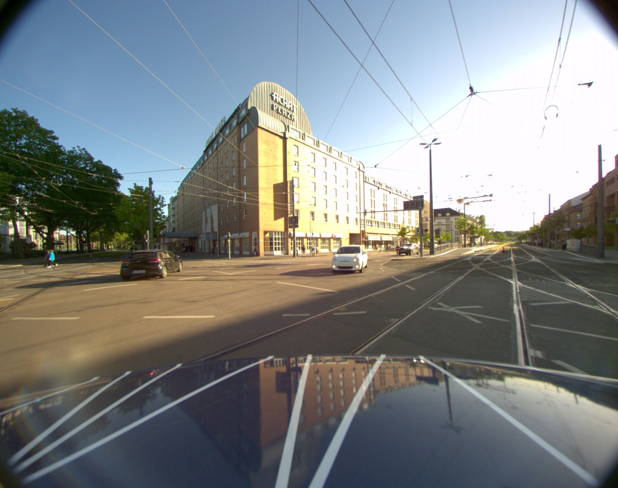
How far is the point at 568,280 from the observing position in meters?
7.73

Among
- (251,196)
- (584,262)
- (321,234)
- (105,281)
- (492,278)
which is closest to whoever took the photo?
(492,278)

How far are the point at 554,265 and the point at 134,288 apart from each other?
20860 millimetres

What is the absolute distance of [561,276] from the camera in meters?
8.44

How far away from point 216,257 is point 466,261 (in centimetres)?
2971

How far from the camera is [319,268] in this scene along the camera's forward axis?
1207 cm

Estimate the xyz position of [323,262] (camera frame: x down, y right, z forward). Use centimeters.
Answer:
(116, 90, 1514)

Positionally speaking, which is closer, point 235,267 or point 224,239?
point 235,267

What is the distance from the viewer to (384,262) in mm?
14593

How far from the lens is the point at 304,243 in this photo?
38.7m

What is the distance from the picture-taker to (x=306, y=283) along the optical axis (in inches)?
371

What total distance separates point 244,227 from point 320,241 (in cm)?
1417

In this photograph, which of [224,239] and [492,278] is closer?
[492,278]

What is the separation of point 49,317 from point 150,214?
2601 centimetres

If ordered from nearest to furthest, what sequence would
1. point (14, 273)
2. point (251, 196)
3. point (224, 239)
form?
1. point (14, 273)
2. point (251, 196)
3. point (224, 239)

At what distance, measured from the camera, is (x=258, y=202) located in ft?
105

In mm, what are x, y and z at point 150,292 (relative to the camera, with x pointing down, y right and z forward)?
(1689, -5819, 7912)

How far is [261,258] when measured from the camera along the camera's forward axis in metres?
28.5

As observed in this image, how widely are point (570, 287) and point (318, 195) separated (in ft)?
122

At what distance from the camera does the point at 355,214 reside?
51.0 metres

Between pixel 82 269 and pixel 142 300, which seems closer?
pixel 142 300

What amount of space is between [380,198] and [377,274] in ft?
182

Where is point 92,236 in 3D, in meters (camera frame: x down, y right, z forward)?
(-3.39, -71.77, 71.52)
